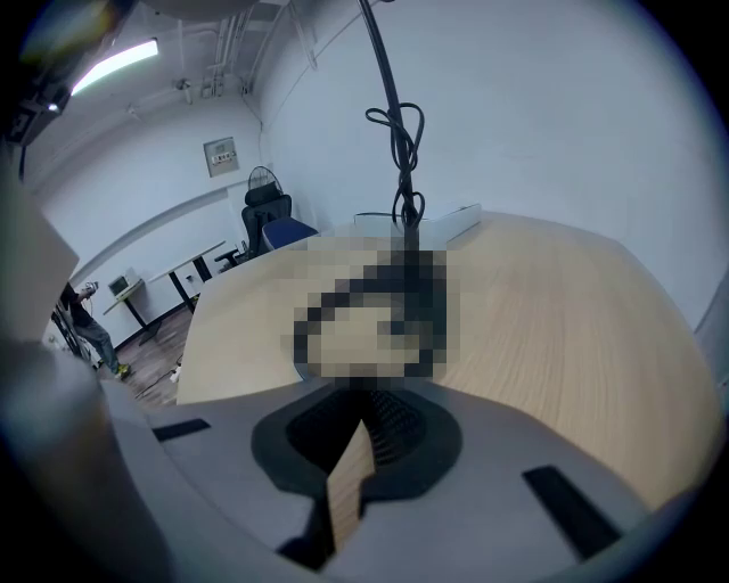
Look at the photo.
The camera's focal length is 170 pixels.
**Question:** Estimate the camera's range to the point at column 328, row 252. In metres, please. Leave out the unit.
**Answer:** 0.408

**Question:** What distance separates the point at column 483, row 259 from the camera (metres)? Leave out the unit.
**Answer:** 0.256

**Question:** How far is it from the point at column 328, row 252 over to the point at column 518, row 268 (metres)? Leave out the unit.
**Answer:** 0.386

**Question:** How far off is the point at column 235, row 282 from whoever took this picture (metres)? Leave out the unit.
**Answer:** 0.354

**Question:** Is the point at column 243, row 282 nearer the camera than the point at column 407, row 208, or is it the reverse?
**Answer:** point at column 407, row 208

